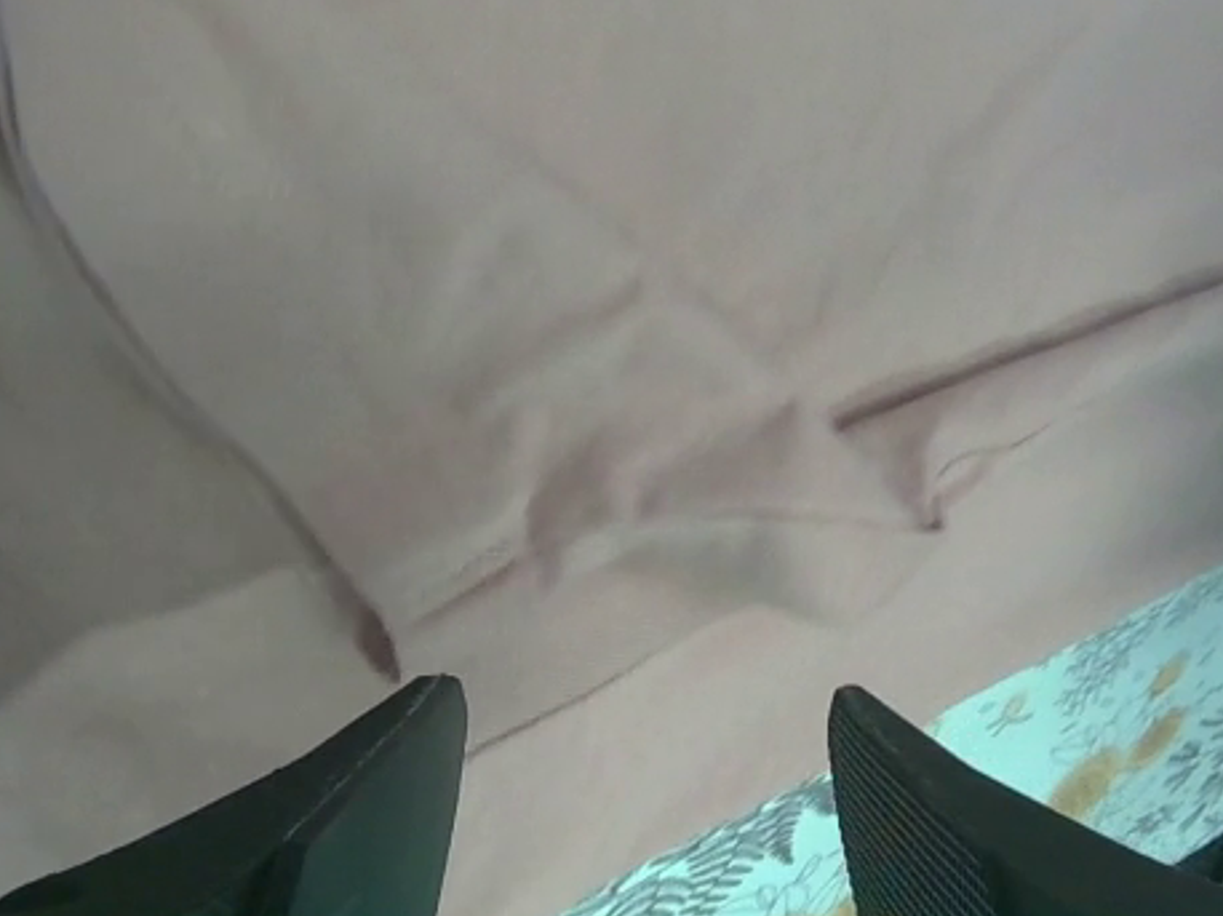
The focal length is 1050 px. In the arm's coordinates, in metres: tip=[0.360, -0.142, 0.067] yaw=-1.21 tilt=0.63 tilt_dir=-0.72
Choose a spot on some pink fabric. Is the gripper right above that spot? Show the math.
Pink fabric: pixel (599, 305)
Going straight down, the gripper lands at: (480, 535)
Error right in the image ≈ 0.025 m
Error up in the image ≈ 0.038 m
Image right, in the arm's axes = (cos(yaw), sin(yaw)) = (cos(-1.21), sin(-1.21)) = (0.353, -0.936)
Image up, in the arm's axes = (-sin(yaw), cos(yaw)) = (0.936, 0.353)
Move = error right * image right + error up * image up = 0.025 * (0.353, -0.936) + 0.038 * (0.936, 0.353) = (0.044, -0.010) m
New position = tip + move = (0.360, -0.142) + (0.044, -0.010) = (0.404, -0.152) m
Length of the move = sqrt(0.044^2 + (-0.010)^2) = 0.045 m
Lined up (within 0.02 m)? 0.045 >= 0.02, so no
